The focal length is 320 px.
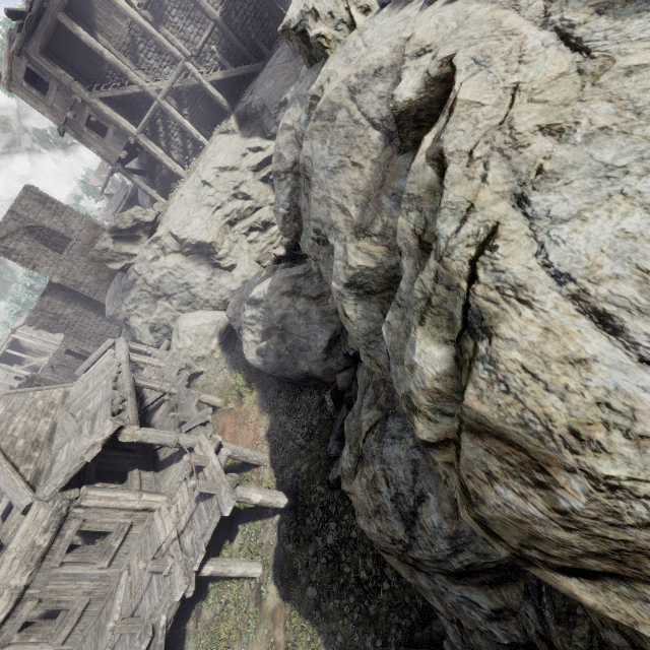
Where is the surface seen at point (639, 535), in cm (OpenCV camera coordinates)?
(90, 60, 93)

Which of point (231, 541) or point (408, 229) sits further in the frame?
point (231, 541)

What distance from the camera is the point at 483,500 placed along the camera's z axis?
1.26 m

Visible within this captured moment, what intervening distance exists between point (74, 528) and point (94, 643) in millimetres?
3456

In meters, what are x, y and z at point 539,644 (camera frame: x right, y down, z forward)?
(2.43, 3.61, 3.68)

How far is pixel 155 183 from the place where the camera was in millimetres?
21250

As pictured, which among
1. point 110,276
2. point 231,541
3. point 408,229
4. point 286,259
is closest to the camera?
point 408,229

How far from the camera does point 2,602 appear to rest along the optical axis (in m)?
8.37

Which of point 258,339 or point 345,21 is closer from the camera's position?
point 345,21

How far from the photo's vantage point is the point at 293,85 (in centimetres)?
1481

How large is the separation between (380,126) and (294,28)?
3.47 m

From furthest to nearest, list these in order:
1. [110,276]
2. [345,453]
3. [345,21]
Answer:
[110,276] → [345,453] → [345,21]

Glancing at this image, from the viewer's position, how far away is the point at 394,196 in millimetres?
2920

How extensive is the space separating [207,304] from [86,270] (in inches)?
731

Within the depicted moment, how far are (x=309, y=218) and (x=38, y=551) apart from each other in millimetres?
11050

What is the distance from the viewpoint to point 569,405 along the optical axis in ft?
3.07

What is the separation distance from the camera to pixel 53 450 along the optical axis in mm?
10273

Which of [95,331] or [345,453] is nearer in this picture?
[345,453]

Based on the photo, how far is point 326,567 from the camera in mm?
8172

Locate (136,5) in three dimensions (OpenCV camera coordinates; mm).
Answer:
(-9719, -16477, 16766)

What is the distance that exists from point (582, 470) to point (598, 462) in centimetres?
6

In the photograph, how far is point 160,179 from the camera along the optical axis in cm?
2095

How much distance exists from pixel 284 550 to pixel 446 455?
9.95 metres
